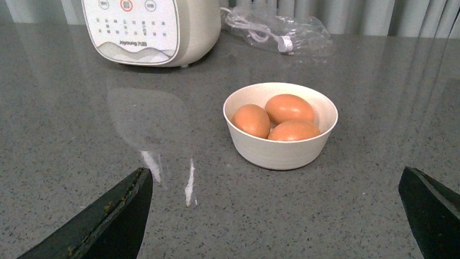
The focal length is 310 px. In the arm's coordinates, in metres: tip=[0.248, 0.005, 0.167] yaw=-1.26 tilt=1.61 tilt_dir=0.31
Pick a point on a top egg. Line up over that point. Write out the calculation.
Top egg: pixel (283, 107)
Spot straight below the gripper: below the picture
Offset right in the picture ≈ 0.033 m
Offset up in the picture ≈ 0.223 m
Picture right, in the arm's axes = (cos(yaw), sin(yaw)) = (cos(-1.26), sin(-1.26)) = (0.306, -0.952)
Picture up, in the arm's axes = (-sin(yaw), cos(yaw)) = (0.952, 0.306)
Move = offset right × picture right + offset up × picture up = 0.033 × (0.306, -0.952) + 0.223 × (0.952, 0.306) = (0.222, 0.037) m
Goal = tip + move = (0.248, 0.005) + (0.222, 0.037) = (0.470, 0.042) m
Distance to move = √(0.222² + 0.037²) = 0.225 m
Lined up before moving (within 0.02 m)? 0.225 ≥ 0.02, so no
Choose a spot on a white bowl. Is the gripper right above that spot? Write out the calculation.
White bowl: pixel (281, 155)
Spot straight below the gripper: below the picture
Offset right in the picture ≈ 0.023 m
Offset up in the picture ≈ 0.153 m
Picture right, in the arm's axes = (cos(yaw), sin(yaw)) = (cos(-1.26), sin(-1.26)) = (0.306, -0.952)
Picture up, in the arm's axes = (-sin(yaw), cos(yaw)) = (0.952, 0.306)
Move = offset right × picture right + offset up × picture up = 0.023 × (0.306, -0.952) + 0.153 × (0.952, 0.306) = (0.153, 0.025) m
Goal = tip + move = (0.248, 0.005) + (0.153, 0.025) = (0.401, 0.030) m
Distance to move = √(0.153² + 0.025²) = 0.155 m
Lined up (within 0.02 m)? 0.155 ≥ 0.02, so no
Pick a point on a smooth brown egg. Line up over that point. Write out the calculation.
Smooth brown egg: pixel (250, 119)
Spot straight below the gripper: below the picture
Offset right in the picture ≈ -0.004 m
Offset up in the picture ≈ 0.193 m
Picture right, in the arm's axes = (cos(yaw), sin(yaw)) = (cos(-1.26), sin(-1.26)) = (0.306, -0.952)
Picture up, in the arm's axes = (-sin(yaw), cos(yaw)) = (0.952, 0.306)
Move = offset right × picture right + offset up × picture up = -0.004 × (0.306, -0.952) + 0.193 × (0.952, 0.306) = (0.183, 0.063) m
Goal = tip + move = (0.248, 0.005) + (0.183, 0.063) = (0.431, 0.068) m
Distance to move = √(0.183² + 0.063²) = 0.194 m
Lined up before moving (within 0.02 m)? 0.194 ≥ 0.02, so no
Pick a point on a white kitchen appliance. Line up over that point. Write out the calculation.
White kitchen appliance: pixel (150, 0)
Spot straight below the gripper: below the picture
Offset right in the picture ≈ -0.143 m
Offset up in the picture ≈ 0.373 m
Picture right, in the arm's axes = (cos(yaw), sin(yaw)) = (cos(-1.26), sin(-1.26)) = (0.306, -0.952)
Picture up, in the arm's axes = (-sin(yaw), cos(yaw)) = (0.952, 0.306)
Move = offset right × picture right + offset up × picture up = -0.143 × (0.306, -0.952) + 0.373 × (0.952, 0.306) = (0.311, 0.250) m
Goal = tip + move = (0.248, 0.005) + (0.311, 0.250) = (0.559, 0.255) m
Distance to move = √(0.311² + 0.250²) = 0.399 m
Lined up before moving (within 0.02 m)? 0.399 ≥ 0.02, so no
